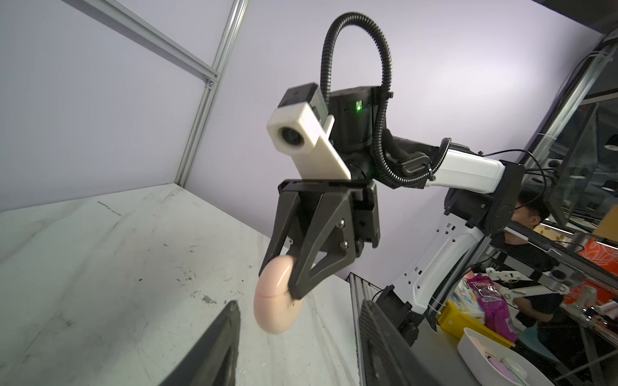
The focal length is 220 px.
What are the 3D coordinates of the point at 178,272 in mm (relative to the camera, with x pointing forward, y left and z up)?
(447, 259, -159)

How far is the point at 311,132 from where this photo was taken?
0.16 m

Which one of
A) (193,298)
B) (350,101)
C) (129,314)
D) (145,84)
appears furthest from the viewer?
(145,84)

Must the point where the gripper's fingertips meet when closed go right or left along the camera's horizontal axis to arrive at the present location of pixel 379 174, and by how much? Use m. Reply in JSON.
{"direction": "right", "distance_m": 0.095}

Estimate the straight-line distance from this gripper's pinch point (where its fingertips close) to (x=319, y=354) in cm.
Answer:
42.2

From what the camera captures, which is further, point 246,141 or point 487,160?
point 246,141

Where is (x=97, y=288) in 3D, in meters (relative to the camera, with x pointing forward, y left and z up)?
(0.345, 0.329, -0.146)

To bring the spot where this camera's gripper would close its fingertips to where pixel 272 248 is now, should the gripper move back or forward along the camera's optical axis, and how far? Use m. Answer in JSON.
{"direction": "forward", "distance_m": 0.082}

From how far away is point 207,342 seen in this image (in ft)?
0.22

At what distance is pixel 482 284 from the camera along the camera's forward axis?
783 millimetres

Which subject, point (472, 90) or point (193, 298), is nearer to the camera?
point (193, 298)

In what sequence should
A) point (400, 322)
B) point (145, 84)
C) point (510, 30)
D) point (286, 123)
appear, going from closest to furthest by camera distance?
1. point (286, 123)
2. point (400, 322)
3. point (145, 84)
4. point (510, 30)

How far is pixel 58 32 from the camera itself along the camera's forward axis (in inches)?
14.45

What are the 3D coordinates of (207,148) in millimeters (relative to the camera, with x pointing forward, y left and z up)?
(828, 368, 150)

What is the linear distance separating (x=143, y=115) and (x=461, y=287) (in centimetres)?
115.4

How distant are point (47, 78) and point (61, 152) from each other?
5.64 inches

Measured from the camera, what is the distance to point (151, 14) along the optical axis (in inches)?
19.07

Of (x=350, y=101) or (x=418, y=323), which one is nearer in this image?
(x=350, y=101)

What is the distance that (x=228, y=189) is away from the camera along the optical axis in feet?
2.76

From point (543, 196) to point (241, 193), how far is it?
90.7 centimetres

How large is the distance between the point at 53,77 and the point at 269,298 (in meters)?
0.55

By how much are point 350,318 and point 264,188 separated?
48.9cm

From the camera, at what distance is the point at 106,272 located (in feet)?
1.23

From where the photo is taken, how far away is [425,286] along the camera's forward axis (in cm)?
43.0

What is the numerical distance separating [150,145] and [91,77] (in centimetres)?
23.6

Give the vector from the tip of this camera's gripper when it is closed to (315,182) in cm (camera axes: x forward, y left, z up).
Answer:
(11.5, -1.1, 5.7)

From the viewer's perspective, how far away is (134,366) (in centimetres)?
28.1
